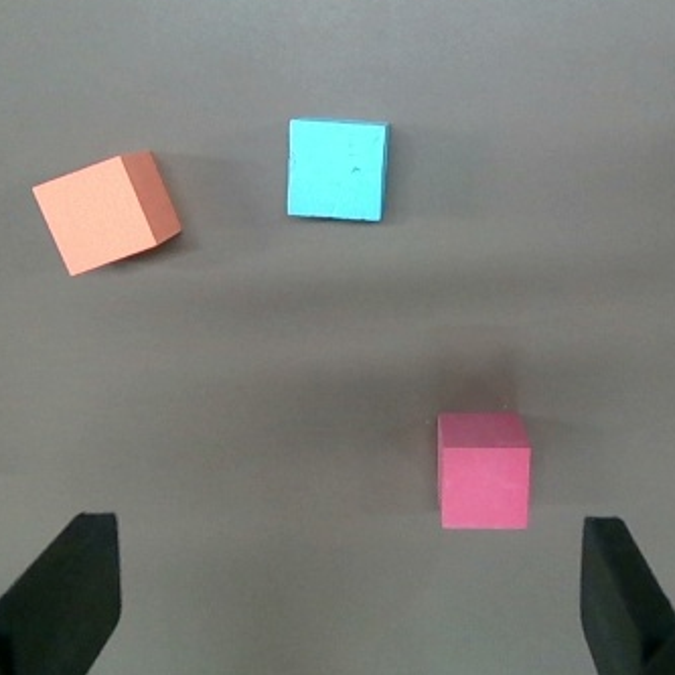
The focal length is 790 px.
<question>For the red cube at 483,469 to reach the sky-blue block at 339,169, which vertical direction in the image does it need to move?</question>
<answer>up</answer>
<question>From the camera's view, to reach the sky-blue block at 339,169, which way must the red cube at 483,469 travel horizontally?</question>
<answer>left</answer>
